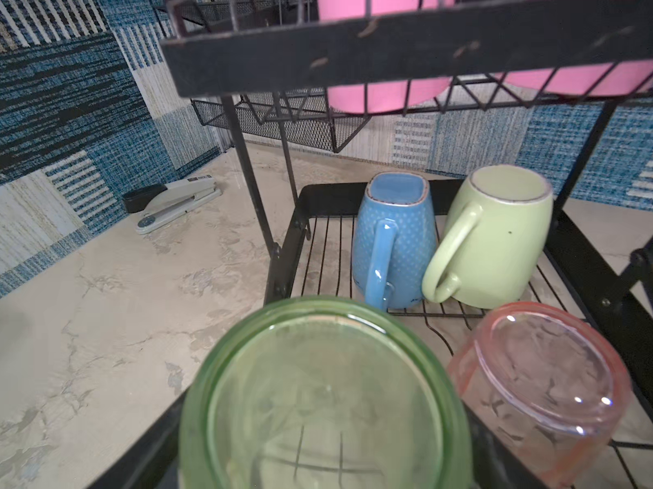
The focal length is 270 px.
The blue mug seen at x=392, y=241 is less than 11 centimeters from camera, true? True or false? False
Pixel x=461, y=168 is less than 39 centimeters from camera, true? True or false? False
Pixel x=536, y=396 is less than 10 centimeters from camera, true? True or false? False
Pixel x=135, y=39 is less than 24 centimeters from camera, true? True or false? False
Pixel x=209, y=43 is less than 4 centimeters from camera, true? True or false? False
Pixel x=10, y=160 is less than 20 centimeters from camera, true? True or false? False
